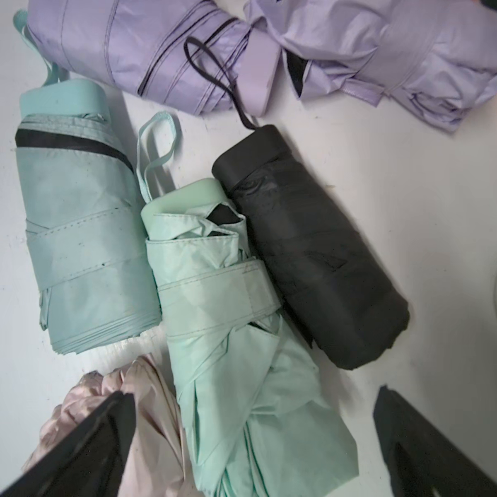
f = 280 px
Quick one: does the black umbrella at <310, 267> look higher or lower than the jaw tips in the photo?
Higher.

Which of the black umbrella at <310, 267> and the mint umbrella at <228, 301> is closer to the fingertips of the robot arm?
The mint umbrella.

